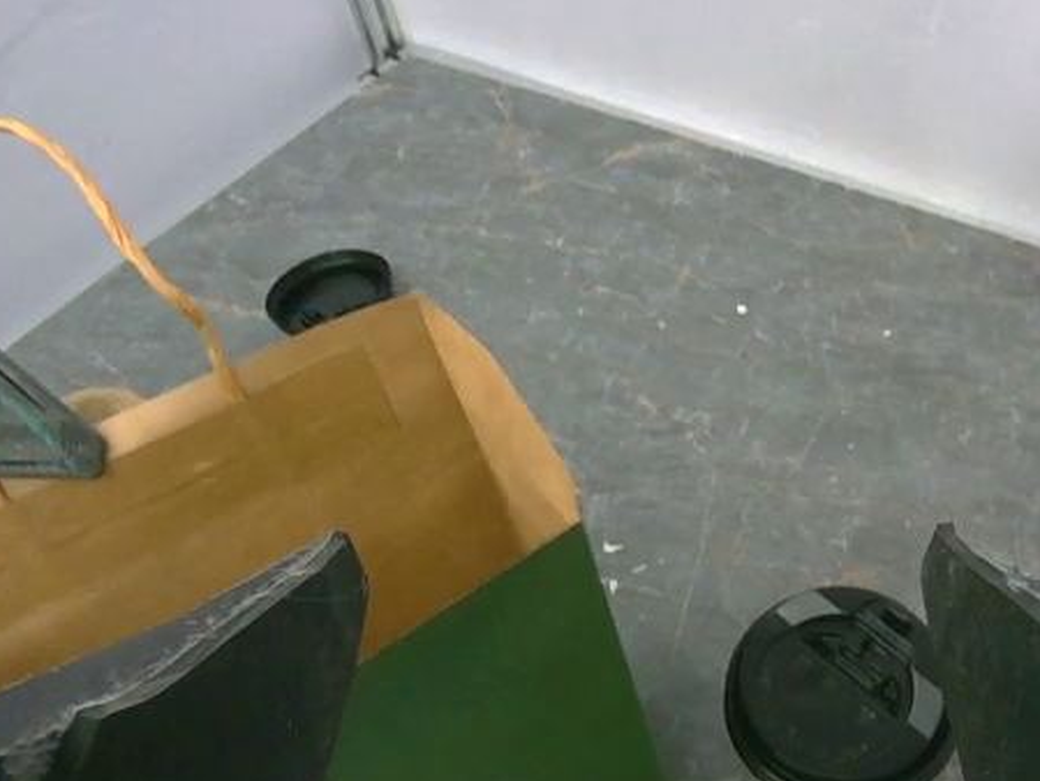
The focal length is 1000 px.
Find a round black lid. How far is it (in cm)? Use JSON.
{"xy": [333, 285], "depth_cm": 73.8}
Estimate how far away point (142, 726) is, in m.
0.086
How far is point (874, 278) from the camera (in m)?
0.684
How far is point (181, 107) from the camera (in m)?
0.868
